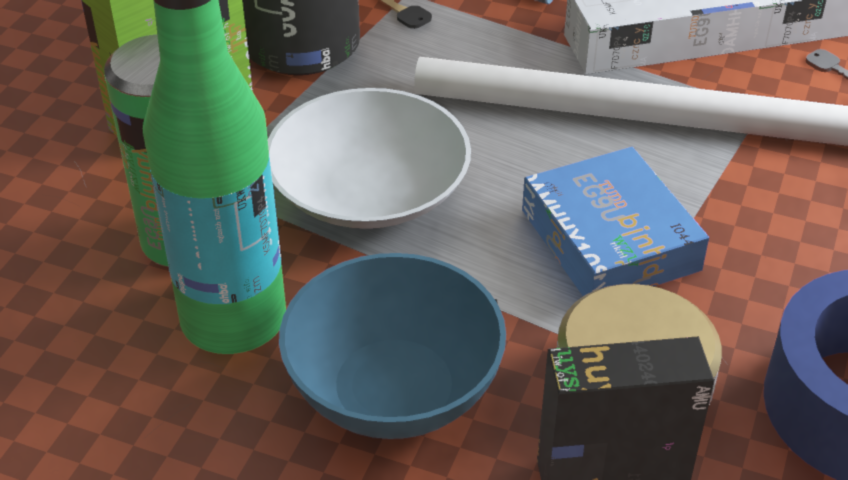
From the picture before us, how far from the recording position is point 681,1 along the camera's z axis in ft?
2.939

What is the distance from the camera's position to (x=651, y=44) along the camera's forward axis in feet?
2.932

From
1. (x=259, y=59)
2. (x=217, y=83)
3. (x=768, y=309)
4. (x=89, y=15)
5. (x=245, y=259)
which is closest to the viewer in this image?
(x=217, y=83)

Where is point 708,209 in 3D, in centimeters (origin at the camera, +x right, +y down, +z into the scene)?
(17.5, -1.9, 80.0)

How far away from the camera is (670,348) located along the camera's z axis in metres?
0.602

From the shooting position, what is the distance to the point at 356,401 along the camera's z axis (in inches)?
26.99

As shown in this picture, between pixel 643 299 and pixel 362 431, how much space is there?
17.0cm

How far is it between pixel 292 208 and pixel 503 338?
0.644 feet

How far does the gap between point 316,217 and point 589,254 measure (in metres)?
0.160

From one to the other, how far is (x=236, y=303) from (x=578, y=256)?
0.636 ft

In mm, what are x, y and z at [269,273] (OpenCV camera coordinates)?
(-82, 18, 693)

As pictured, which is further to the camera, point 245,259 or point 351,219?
point 351,219

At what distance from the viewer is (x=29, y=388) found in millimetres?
697

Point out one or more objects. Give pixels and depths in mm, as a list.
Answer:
- bowl (392,344): 714 mm

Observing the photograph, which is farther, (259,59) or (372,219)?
(259,59)

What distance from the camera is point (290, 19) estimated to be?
86.0 cm

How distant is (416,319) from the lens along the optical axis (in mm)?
715

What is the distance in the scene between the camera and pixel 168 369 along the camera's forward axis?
0.707m
